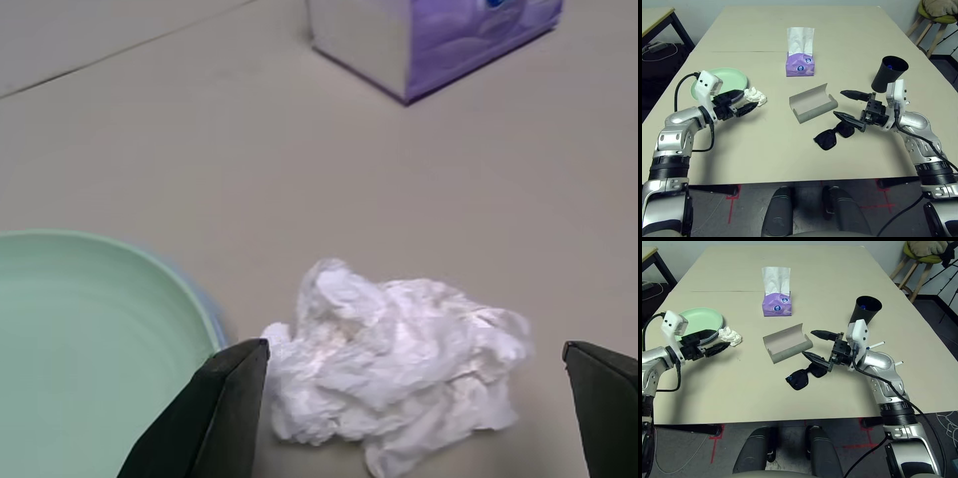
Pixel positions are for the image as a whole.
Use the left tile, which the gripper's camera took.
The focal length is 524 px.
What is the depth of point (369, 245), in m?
0.220
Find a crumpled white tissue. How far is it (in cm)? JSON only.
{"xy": [393, 366], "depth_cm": 14.8}
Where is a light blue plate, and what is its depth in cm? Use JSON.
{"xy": [212, 326], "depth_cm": 16.8}
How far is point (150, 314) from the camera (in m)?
0.187
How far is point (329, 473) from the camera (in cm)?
16.2
